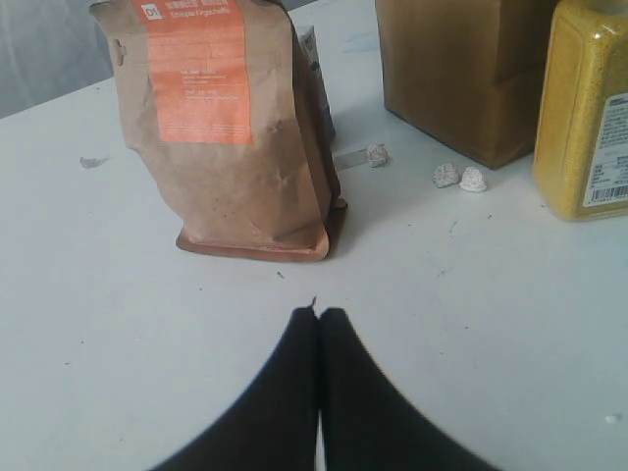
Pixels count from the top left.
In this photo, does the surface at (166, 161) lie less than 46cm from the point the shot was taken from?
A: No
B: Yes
B
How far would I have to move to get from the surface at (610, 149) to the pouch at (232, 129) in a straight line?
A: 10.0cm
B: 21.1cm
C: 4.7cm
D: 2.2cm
B
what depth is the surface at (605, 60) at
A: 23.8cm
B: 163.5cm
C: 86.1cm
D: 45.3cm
A
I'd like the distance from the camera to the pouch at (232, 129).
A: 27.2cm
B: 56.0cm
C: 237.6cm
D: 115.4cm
A
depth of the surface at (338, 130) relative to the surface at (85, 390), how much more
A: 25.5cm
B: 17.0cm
B
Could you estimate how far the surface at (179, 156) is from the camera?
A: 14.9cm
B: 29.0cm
B
